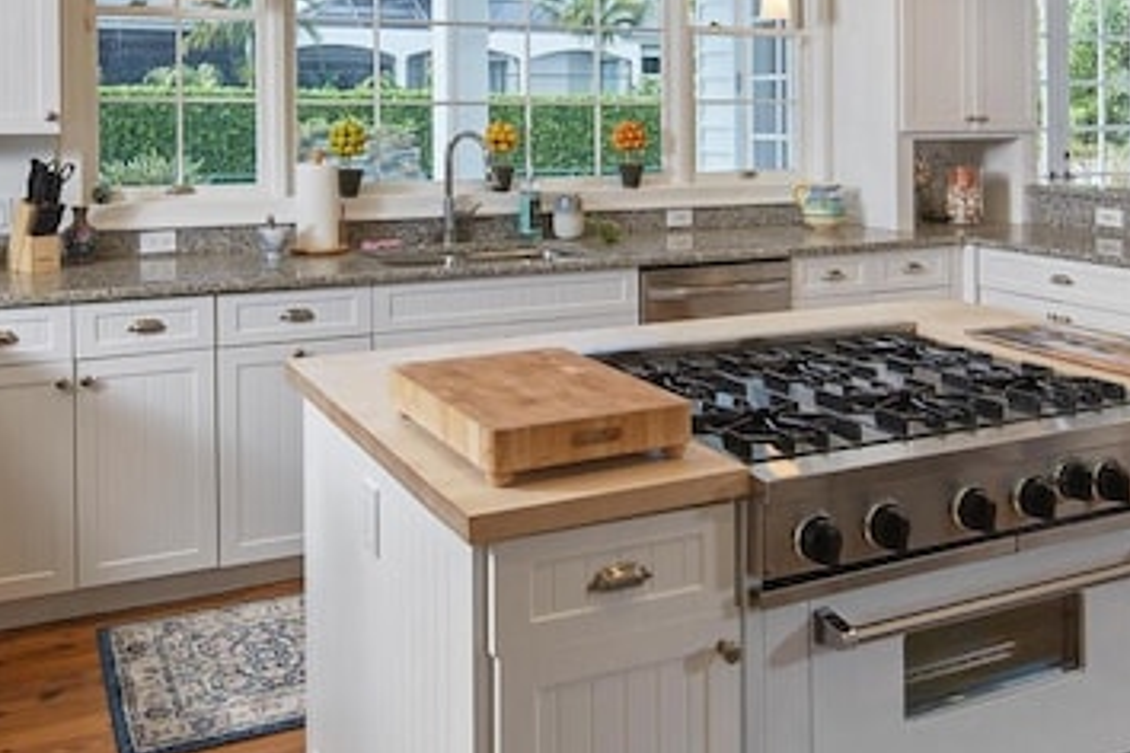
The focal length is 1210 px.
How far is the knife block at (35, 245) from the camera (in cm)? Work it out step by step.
Edge pixels: (31, 201), (31, 276)
Actual span ≈ 22.3 cm
Span in the image = 276 − 201 = 75 px
Depth = focal length × actual span / span in the image = 1210 × 22.3 / 75 = 359.8 cm
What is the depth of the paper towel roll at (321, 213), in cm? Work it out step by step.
Edge pixels: (318, 161), (318, 255)
Actual span ≈ 31.6 cm
Span in the image = 255 − 161 = 94 px
Depth = focal length × actual span / span in the image = 1210 × 31.6 / 94 = 406.8 cm
